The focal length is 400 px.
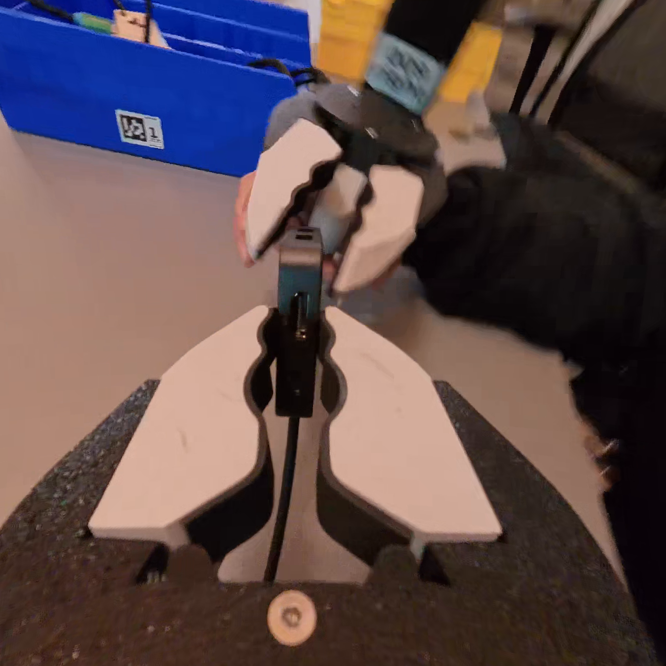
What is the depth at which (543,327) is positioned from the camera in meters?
0.349

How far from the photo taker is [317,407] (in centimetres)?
25.7

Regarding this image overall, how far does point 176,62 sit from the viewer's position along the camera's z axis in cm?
31.6

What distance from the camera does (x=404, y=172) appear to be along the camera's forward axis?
21.3cm

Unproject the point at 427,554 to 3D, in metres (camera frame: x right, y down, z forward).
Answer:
(0.014, 0.035, 0.062)

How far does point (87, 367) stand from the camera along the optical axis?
231 mm

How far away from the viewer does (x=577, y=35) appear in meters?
1.660

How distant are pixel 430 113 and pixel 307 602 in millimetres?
728

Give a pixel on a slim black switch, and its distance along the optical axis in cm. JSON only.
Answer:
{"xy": [296, 354], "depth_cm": 12.6}

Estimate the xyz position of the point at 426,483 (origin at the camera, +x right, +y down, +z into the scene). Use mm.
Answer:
(16, 27, 71)

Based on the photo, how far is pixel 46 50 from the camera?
1.015ft

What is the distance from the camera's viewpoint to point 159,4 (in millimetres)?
451

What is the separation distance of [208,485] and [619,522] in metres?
0.358

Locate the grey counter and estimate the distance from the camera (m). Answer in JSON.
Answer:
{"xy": [2, 282], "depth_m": 0.253}

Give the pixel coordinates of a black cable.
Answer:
[285, 487]

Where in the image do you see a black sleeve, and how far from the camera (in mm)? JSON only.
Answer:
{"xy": [564, 257], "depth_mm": 333}

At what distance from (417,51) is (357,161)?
60 mm

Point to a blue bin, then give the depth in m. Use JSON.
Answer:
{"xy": [140, 88], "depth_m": 0.333}

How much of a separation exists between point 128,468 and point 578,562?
7.4cm
